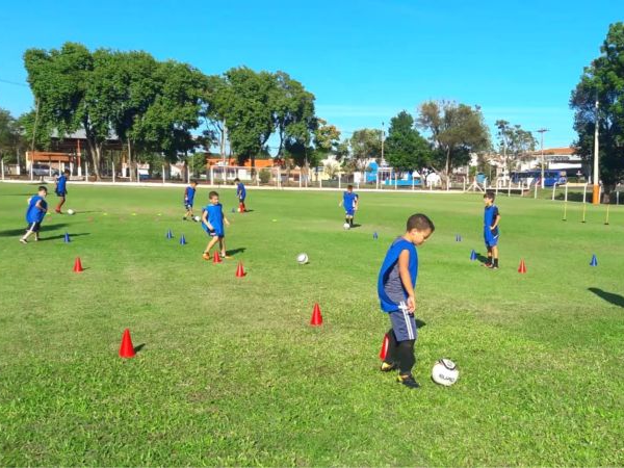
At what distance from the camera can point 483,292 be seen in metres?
10.4

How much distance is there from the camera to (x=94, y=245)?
16324mm

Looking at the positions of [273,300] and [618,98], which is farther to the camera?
[618,98]

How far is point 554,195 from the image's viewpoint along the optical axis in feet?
203

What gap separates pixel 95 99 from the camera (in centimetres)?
7382

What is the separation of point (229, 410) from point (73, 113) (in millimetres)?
78658

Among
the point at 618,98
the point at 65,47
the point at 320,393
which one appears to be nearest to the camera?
the point at 320,393

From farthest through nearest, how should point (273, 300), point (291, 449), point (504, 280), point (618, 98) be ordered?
point (618, 98) > point (504, 280) > point (273, 300) > point (291, 449)

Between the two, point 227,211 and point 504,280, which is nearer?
point 504,280

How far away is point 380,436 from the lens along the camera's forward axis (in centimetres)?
460

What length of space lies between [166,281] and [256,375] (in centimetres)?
583

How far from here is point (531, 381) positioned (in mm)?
5765

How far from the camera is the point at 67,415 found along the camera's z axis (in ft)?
16.5

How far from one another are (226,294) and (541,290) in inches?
236

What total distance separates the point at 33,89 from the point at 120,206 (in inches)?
2017

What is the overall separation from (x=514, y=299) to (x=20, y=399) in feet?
25.4

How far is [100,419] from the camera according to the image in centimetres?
494

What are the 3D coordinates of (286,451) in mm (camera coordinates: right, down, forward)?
(-193, 1683, 4376)

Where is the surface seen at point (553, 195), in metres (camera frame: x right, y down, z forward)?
(25.19, -4.06, 57.11)

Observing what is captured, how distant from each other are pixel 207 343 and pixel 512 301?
5.46 m

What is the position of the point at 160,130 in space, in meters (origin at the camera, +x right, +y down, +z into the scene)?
(-20.17, -13.87, 77.18)

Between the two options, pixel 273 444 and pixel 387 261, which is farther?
pixel 387 261

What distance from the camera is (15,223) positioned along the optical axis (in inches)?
892
